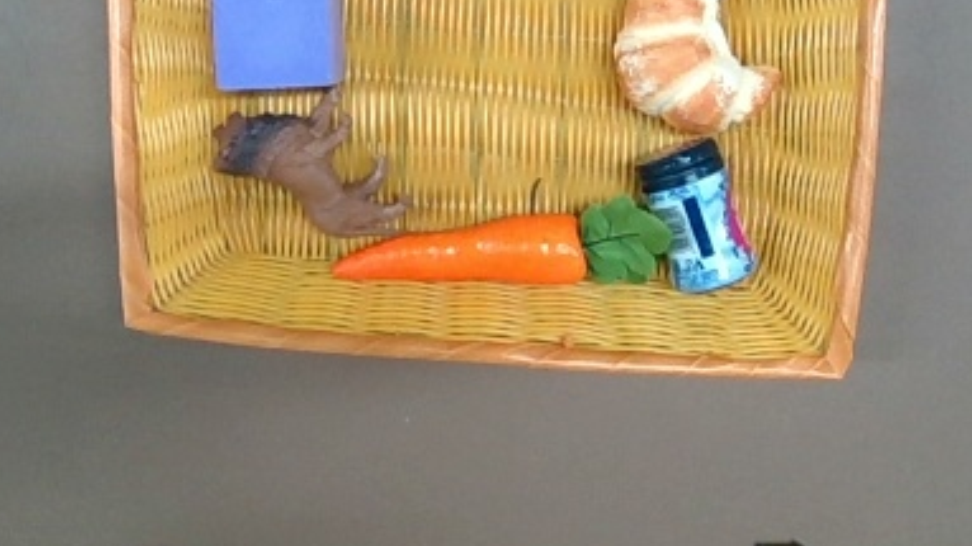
Imagine arms parked at each side of the frame. Which arm, left or right, would need to stretch less to reach the croissant?
Right
If the arm picks up the carrot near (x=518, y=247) and sets it down on the croissant, is its sideways motion in the image leftward?
No
If I poke the right side of the carrot, as seen in the image, does it move closer to the purple cube near (x=277, y=13)?
Yes
